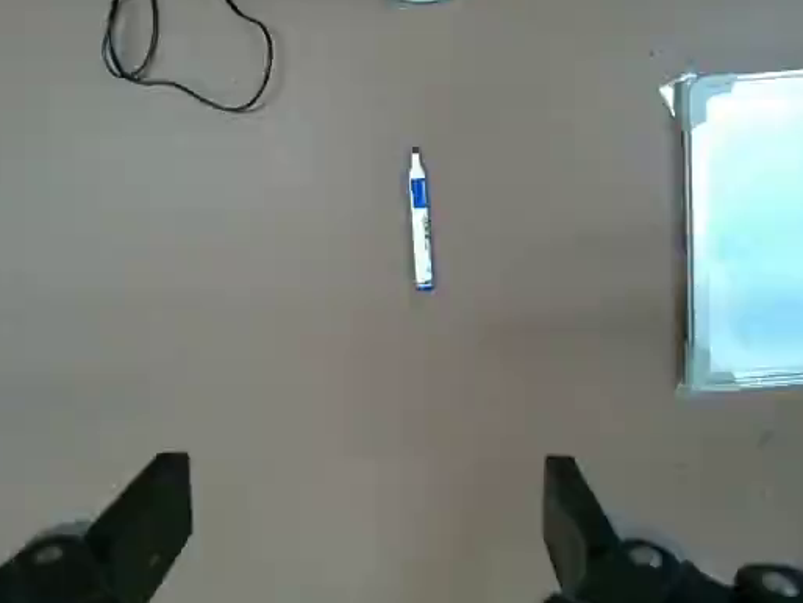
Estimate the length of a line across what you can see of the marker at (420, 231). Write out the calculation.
Real span: about 13.8 cm
Edges: (416, 147), (424, 291)
Span in pixels = sqrt((424 - 416)^2 + (291 - 147)^2) = 144 px
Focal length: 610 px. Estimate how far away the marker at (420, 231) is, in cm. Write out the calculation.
Depth = focal length * real span / span in pixels = 610 * 13.8 / 144 = 58.5 cm
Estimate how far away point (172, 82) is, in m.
0.583
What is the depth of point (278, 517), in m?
0.628
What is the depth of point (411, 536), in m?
0.623
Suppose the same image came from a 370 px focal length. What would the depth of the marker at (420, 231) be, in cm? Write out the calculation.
Depth = focal length * real span / span in pixels = 370 * 13.8 / 144 = 35.5 cm
